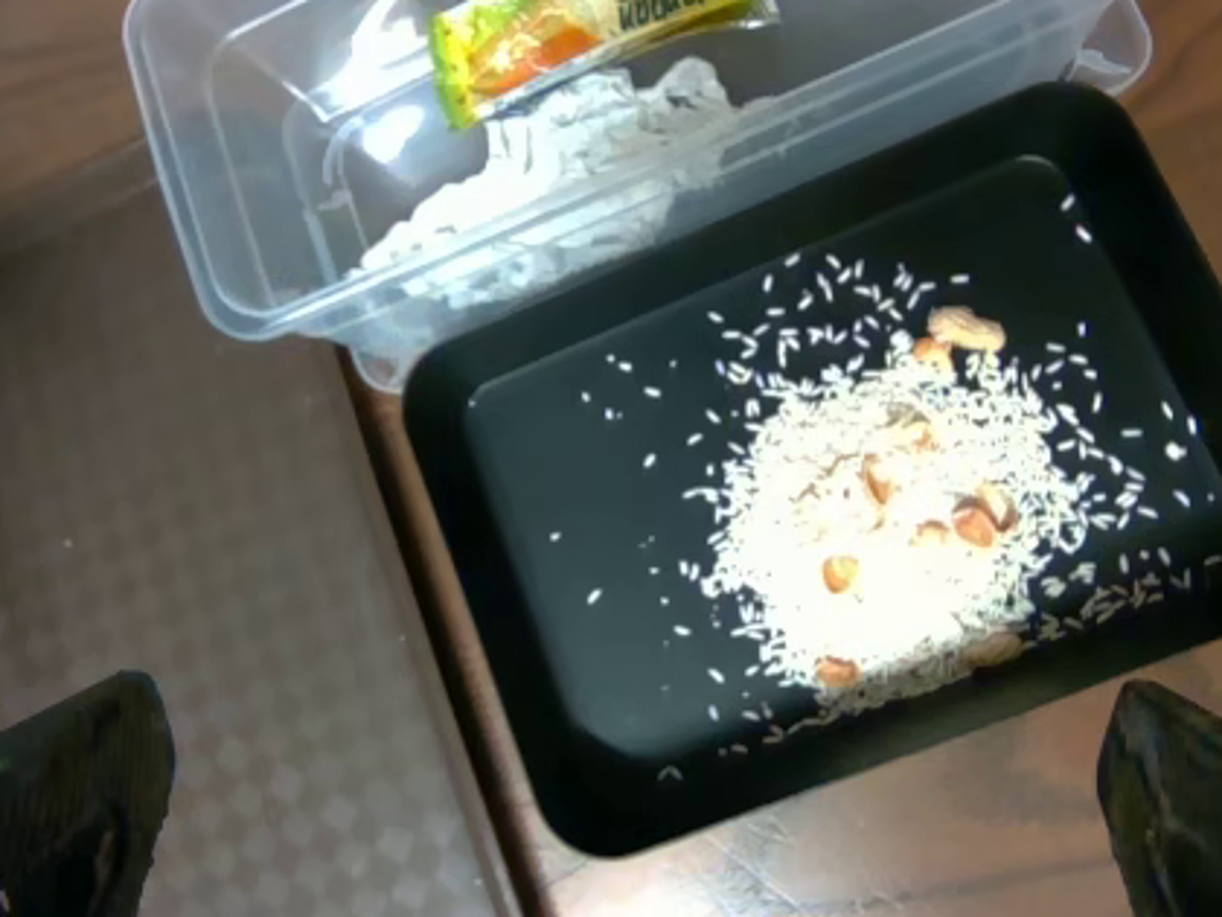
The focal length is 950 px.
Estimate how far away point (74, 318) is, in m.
0.412
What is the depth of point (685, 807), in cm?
33.9
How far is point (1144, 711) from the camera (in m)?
0.085
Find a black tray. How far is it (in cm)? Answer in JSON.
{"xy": [1022, 202], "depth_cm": 35.4}
